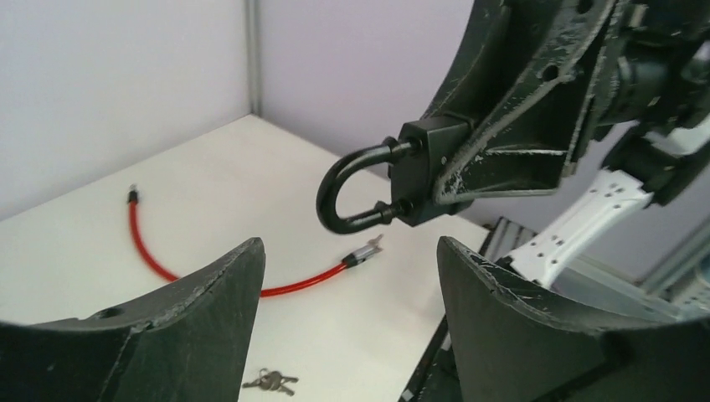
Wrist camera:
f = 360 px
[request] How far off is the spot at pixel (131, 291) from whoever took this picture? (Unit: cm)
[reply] 54.5
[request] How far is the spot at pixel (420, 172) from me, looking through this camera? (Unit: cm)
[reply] 17.0
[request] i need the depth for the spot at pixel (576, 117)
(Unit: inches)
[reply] 7.0
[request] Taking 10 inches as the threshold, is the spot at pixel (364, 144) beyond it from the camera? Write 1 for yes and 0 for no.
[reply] 1
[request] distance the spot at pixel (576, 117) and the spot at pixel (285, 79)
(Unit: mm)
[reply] 858
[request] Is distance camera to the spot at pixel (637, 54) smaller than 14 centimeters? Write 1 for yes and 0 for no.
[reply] 0
